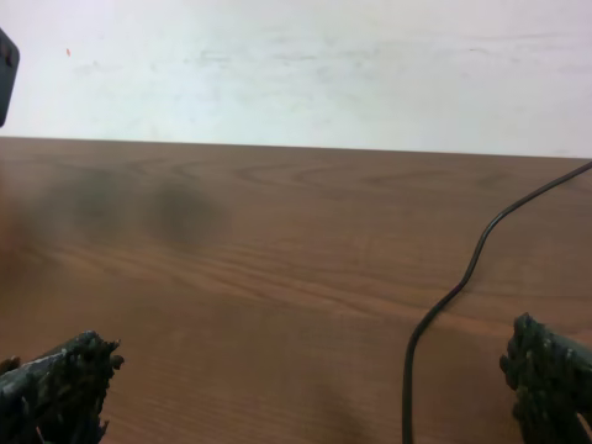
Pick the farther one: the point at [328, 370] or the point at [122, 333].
point at [122, 333]
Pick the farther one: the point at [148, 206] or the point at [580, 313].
point at [148, 206]
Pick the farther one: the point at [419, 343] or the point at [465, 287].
point at [465, 287]
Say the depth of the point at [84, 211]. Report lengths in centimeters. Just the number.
53.8
